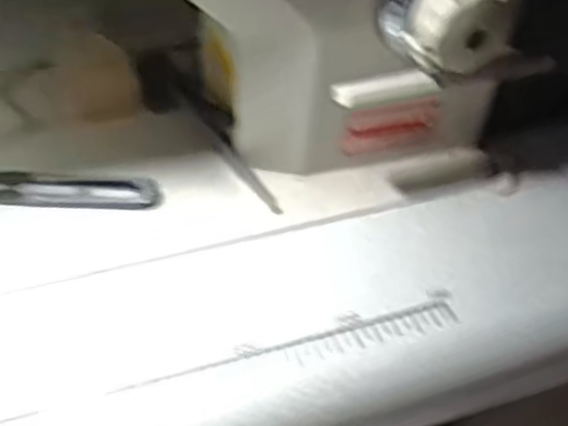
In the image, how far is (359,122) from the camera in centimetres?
41.1

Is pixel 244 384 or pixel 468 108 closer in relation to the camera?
pixel 244 384

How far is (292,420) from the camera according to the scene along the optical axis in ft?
1.110

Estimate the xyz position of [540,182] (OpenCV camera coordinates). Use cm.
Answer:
(14.5, -1.7, 43.6)

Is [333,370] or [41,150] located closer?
[333,370]

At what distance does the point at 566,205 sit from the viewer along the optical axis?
428mm

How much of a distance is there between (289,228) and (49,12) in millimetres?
203

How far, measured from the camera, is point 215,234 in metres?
0.402

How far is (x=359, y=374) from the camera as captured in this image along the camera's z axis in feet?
1.143

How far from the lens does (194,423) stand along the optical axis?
1.070 ft

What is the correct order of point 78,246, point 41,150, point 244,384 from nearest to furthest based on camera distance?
point 244,384 < point 78,246 < point 41,150

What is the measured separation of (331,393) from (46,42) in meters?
0.280

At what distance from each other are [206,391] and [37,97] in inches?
8.89

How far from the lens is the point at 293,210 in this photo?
412 mm

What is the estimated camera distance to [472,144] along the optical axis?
1.495 ft

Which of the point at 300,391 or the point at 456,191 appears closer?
the point at 300,391

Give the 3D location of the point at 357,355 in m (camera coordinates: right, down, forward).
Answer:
(0.033, 0.065, 0.352)

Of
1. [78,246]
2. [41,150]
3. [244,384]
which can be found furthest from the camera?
[41,150]

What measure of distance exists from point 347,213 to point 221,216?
0.067m

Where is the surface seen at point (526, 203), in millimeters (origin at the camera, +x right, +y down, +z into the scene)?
(133, -5, 425)

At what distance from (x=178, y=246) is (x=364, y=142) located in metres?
0.116

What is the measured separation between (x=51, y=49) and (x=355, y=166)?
0.657ft

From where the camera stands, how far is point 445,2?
34.8 cm
